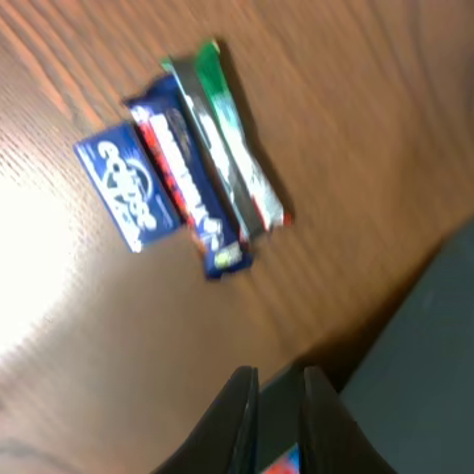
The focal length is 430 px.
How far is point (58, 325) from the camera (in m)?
0.311
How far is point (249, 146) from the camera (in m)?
0.289
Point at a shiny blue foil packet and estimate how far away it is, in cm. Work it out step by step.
Position in the image: (154, 107)
Edge pixels: (149, 89), (234, 270)
Span in pixels = sqrt((234 - 149)^2 + (270 - 89)^2) = 200 px
Physical span ≈ 13.4 cm
Distance from the camera = focal length * physical span / span in pixels = 430 * 13.4 / 200 = 28.8 cm
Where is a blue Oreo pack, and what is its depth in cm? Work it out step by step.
Position in the image: (109, 152)
Edge pixels: (100, 132), (156, 238)
Span in pixels = sqrt((156 - 100)^2 + (238 - 132)^2) = 120 px
Physical span ≈ 7.6 cm
Distance from the camera = focal length * physical span / span in pixels = 430 * 7.6 / 120 = 27.2 cm
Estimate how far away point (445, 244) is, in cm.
34.4
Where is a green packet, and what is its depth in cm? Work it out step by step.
Position in the image: (210, 78)
Edge pixels: (191, 57), (269, 230)
Span in pixels = sqrt((269 - 191)^2 + (230 - 57)^2) = 190 px
Physical span ≈ 12.6 cm
Distance from the camera = focal length * physical span / span in pixels = 430 * 12.6 / 190 = 28.5 cm
